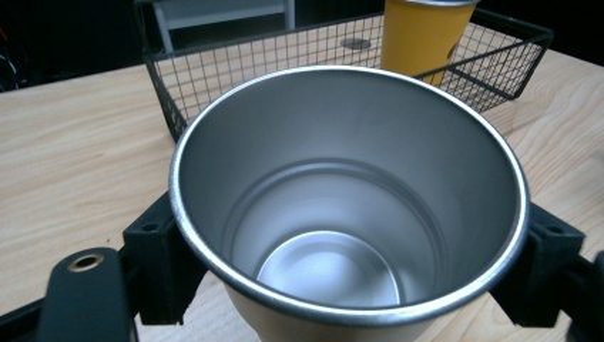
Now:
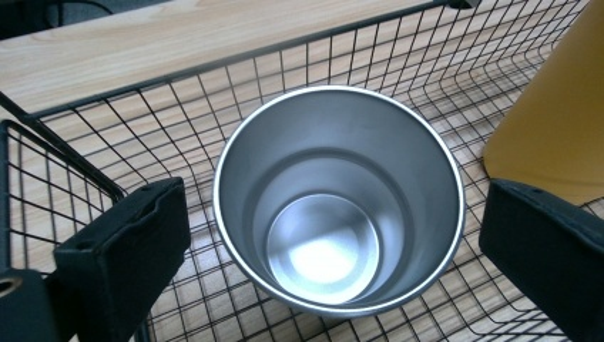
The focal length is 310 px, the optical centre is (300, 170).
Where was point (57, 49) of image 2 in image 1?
[119, 78]
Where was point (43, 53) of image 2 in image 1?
[110, 80]
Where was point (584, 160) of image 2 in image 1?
[403, 66]
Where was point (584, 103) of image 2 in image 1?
[392, 40]
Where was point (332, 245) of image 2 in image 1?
hidden
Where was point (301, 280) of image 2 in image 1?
hidden
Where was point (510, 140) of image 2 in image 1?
hidden
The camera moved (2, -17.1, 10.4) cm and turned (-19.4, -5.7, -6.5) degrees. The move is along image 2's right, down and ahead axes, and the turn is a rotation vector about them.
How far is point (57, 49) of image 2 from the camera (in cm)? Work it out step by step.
Same point in image 1: (119, 78)
Lens distortion: small
Without the rotation = (119, 78) rotated by (19.4, 5.7, 6.5) degrees = (148, -68)
Disparity in y = -68 - 49 = -117 px
Pixels from centre = -68 - 170 = -238 px
Depth = (focal length * move down - pixels from centre * move ahead) / disparity = (310 * (-17.1) - (-238) * 10.4) / (-117) = (-5301 - (-2475.2)) / (-117) = -2825.8 / (-117) = 24.2 cm
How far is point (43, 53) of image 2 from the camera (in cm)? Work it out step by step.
Same point in image 1: (110, 80)
Lens distortion: small
Without the rotation = (110, 80) rotated by (19.4, 5.7, 6.5) degrees = (139, -66)
Disparity in y = -66 - 53 = -119 px
Pixels from centre = -66 - 170 = -236 px
Depth = (focal length * move down - pixels from centre * move ahead) / disparity = (310 * (-17.1) - (-236) * 10.4) / (-119) = (-5301 - (-2454.4)) / (-119) = -2846.6 / (-119) = 23.9 cm
